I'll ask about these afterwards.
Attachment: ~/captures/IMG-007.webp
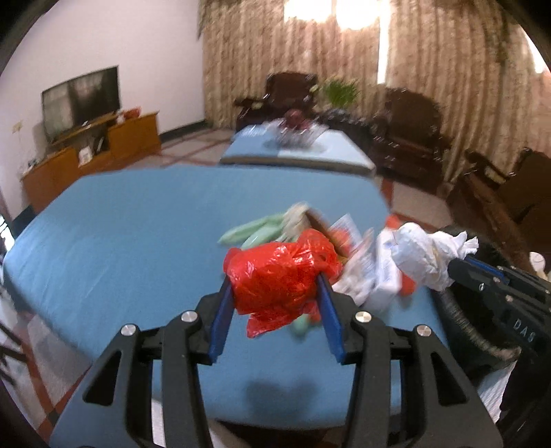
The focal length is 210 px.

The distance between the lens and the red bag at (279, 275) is 11.2 centimetres.
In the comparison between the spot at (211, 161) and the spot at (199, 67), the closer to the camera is the spot at (211, 161).
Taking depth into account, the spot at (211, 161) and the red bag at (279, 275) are 223.6 centimetres apart.
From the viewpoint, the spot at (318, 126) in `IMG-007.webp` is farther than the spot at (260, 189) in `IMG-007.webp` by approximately 32.2 centimetres.
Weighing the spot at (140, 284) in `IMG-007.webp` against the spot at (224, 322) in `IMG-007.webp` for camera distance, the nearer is the spot at (224, 322) in `IMG-007.webp`.
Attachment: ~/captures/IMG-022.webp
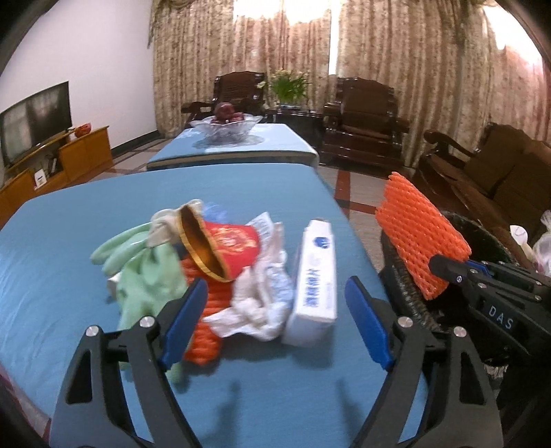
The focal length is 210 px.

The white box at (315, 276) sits 17.1 centimetres from the camera.
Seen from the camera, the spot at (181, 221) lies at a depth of 19.9 centimetres.
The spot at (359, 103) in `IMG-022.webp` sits 201.6 centimetres from the camera.
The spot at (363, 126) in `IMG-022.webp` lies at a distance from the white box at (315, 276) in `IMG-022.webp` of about 241.9 centimetres.
